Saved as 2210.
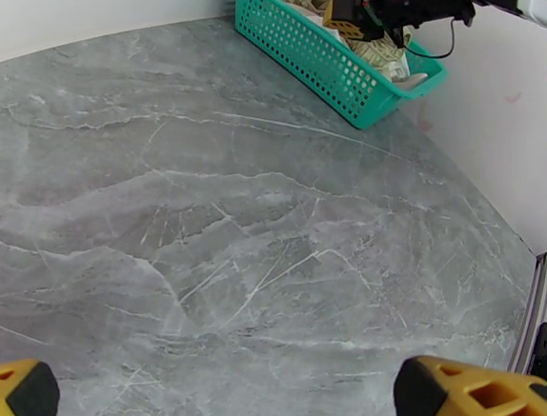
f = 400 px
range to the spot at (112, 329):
0.275 metres.
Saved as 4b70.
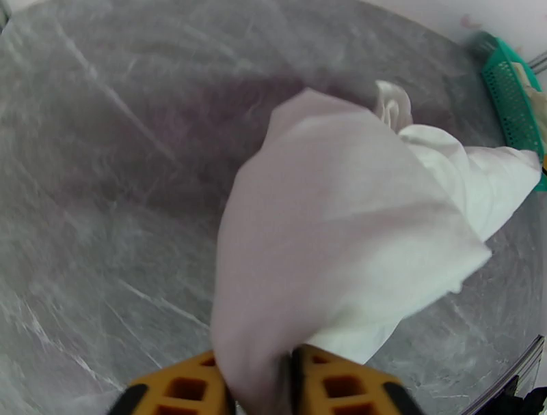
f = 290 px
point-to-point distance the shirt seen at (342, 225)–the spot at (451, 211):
0.056 metres.
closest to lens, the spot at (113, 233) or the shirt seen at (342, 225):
The shirt seen at (342, 225).
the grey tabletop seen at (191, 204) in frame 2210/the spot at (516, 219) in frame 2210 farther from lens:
The spot at (516, 219) in frame 2210.
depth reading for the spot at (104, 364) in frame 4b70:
0.199 metres.
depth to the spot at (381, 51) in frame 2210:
0.527 metres.
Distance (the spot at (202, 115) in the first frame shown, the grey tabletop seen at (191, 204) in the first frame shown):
0.134 metres.
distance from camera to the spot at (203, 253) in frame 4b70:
0.239 metres.
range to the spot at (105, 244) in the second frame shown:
0.219 metres.
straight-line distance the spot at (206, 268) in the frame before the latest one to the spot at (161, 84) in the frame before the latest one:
0.254 metres.
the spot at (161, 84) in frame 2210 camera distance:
0.468 metres.
